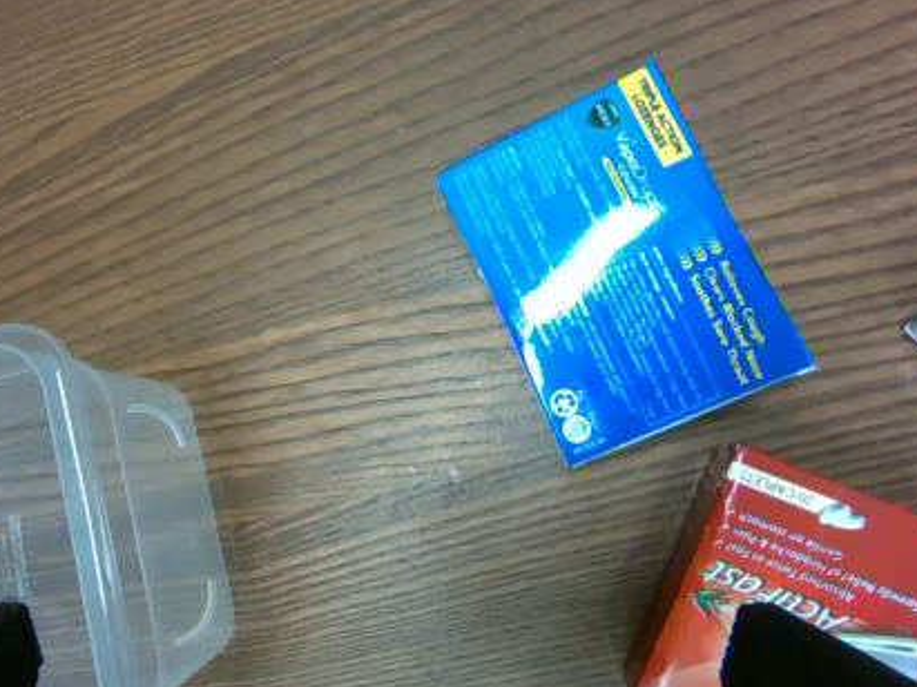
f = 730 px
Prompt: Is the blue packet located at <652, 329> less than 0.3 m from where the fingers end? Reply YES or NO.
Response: YES

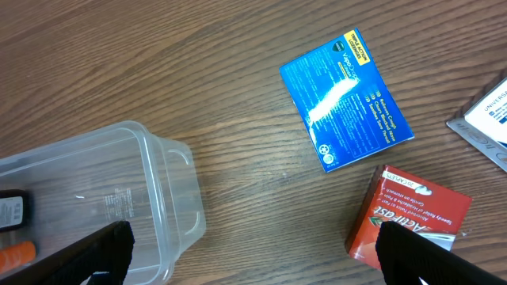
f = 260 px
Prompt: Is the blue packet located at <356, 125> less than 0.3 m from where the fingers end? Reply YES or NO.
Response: YES

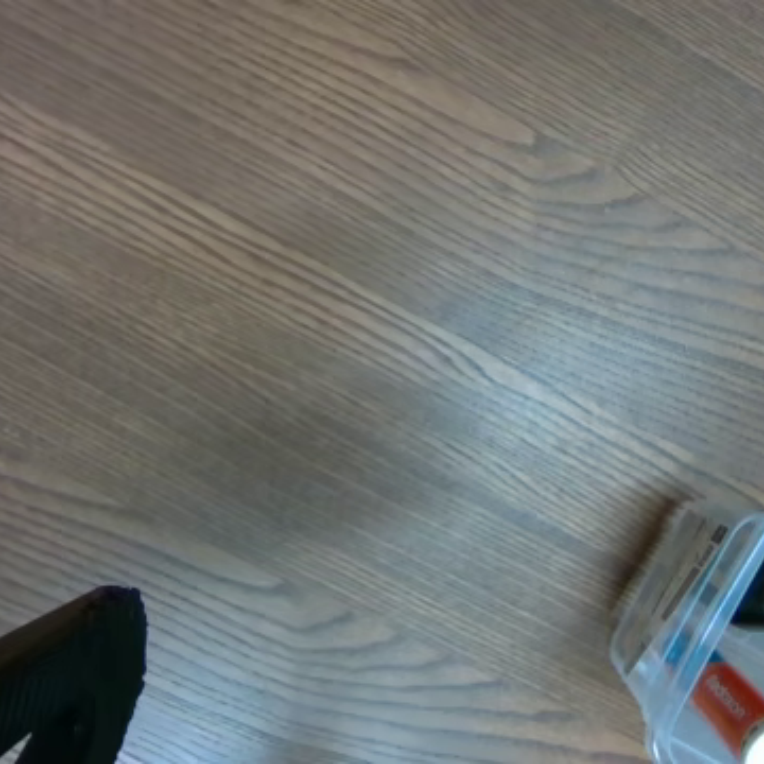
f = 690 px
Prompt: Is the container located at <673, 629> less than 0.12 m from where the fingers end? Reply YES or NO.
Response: NO

